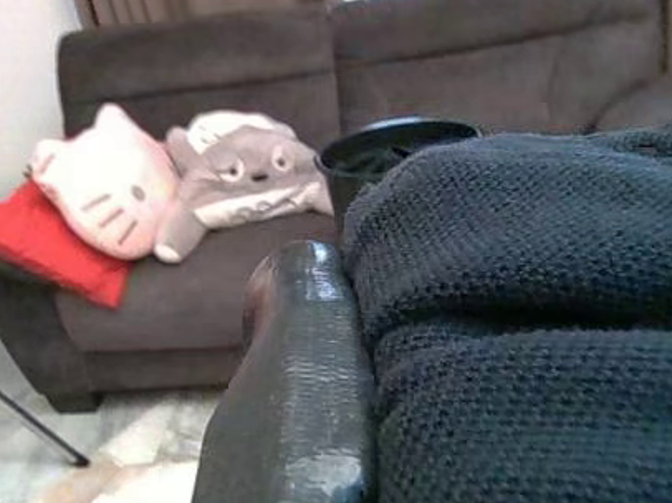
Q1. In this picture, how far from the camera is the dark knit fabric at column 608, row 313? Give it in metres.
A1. 0.063

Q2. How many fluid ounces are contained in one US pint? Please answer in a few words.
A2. 16 US fluid ounces

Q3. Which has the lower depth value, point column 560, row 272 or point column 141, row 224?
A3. point column 560, row 272

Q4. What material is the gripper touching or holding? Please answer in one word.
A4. Fabric

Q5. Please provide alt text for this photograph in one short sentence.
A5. A dark gripper finger rests beside a dark knitted item, with plush character cushions in the background.

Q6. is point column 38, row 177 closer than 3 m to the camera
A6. Yes.

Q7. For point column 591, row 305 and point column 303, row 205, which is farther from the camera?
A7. point column 303, row 205

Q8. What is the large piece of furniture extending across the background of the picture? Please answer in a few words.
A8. A dark upholstered sofa

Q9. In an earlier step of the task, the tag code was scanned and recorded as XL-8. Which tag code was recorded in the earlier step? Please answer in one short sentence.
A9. The recorded tag code was XL-8.

